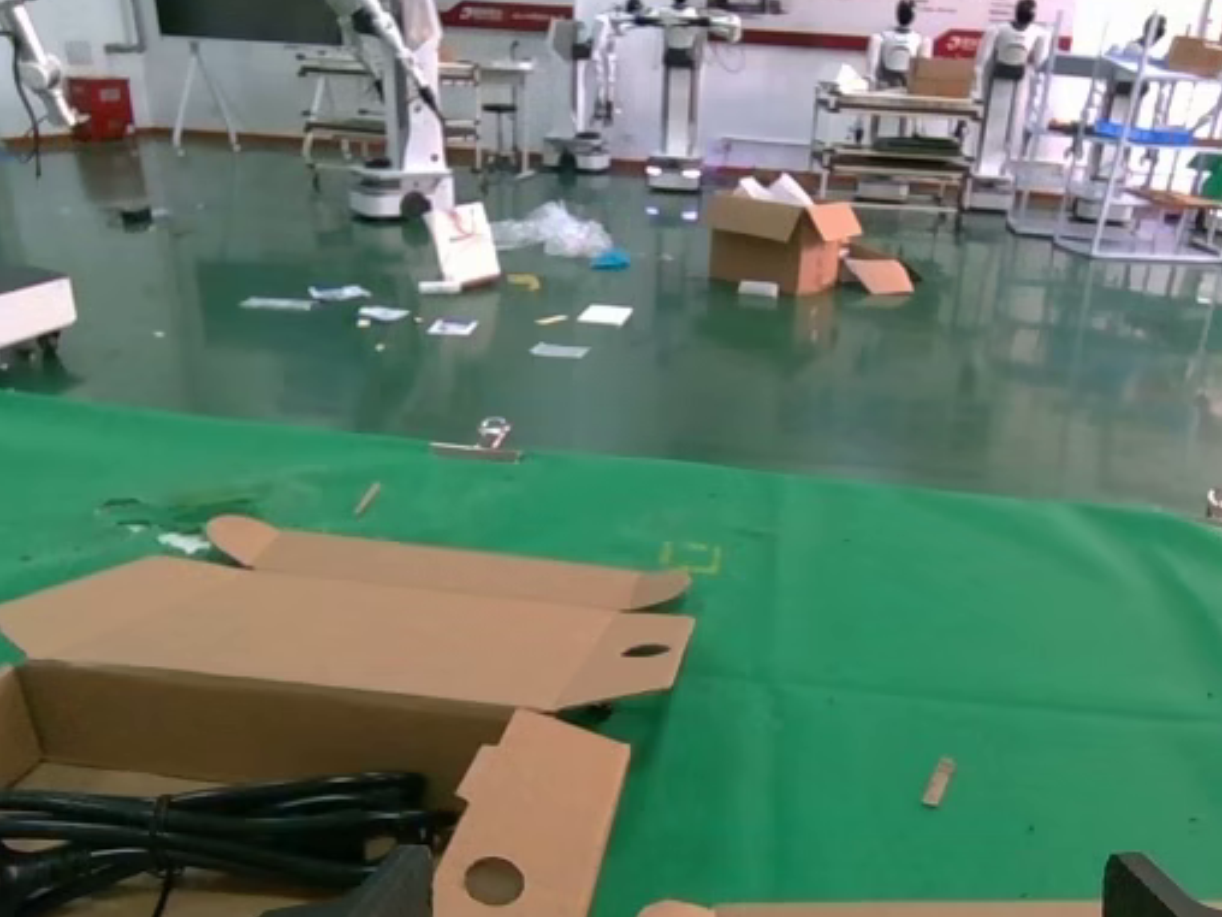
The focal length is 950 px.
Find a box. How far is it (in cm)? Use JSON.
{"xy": [785, 246], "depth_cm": 395.2}
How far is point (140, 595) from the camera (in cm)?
47.9
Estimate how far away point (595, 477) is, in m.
0.727
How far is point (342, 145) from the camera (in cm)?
566.8
